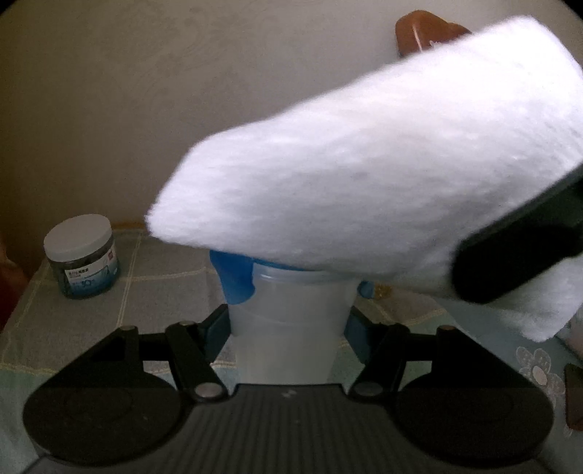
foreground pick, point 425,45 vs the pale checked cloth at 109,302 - the pale checked cloth at 109,302
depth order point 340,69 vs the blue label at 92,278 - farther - point 340,69
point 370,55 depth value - 468 millimeters
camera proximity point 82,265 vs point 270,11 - point 82,265
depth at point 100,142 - 378 millimeters
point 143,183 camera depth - 445 millimeters
